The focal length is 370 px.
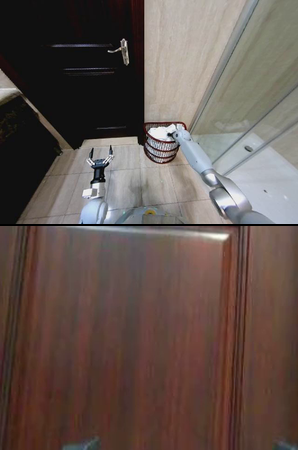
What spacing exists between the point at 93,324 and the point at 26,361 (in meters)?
0.138

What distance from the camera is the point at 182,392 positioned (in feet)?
2.213

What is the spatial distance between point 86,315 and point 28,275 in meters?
0.131

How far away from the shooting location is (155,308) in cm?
69.7

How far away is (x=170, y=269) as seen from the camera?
2.304 feet

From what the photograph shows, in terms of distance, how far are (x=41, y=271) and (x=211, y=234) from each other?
337mm

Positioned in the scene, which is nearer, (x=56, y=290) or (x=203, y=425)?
(x=203, y=425)

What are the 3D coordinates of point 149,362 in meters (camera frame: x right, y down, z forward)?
(0.004, 0.034, 0.687)

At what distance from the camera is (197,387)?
672 millimetres

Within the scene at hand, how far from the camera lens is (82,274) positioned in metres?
0.719

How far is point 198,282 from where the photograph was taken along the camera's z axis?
69.3cm

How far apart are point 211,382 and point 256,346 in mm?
97

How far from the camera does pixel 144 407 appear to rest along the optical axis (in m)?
0.680

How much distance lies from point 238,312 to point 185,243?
14.4 centimetres

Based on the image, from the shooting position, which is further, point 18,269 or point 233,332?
point 18,269

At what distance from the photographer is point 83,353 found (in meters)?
0.703

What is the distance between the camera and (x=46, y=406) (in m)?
0.699

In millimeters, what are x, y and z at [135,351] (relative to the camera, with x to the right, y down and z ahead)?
(-23, 18, 693)

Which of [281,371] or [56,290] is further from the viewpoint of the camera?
[56,290]

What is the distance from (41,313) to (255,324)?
1.342ft

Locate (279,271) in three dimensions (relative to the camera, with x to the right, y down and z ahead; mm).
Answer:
(248, -94, 678)
